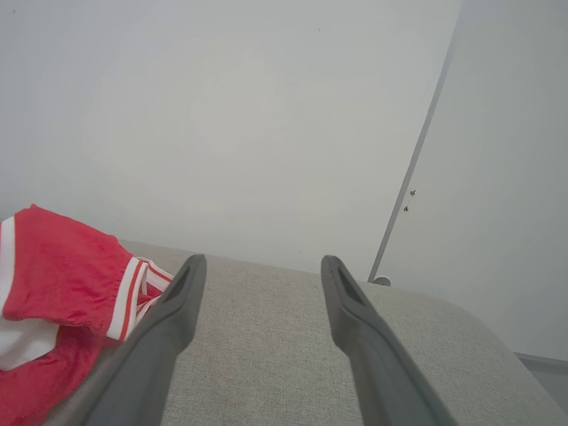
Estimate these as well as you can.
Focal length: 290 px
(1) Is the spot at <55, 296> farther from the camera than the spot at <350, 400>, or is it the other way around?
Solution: the spot at <350, 400>
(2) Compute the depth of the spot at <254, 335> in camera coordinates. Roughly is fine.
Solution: 31 cm
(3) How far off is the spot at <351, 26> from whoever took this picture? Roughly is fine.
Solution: 49 cm
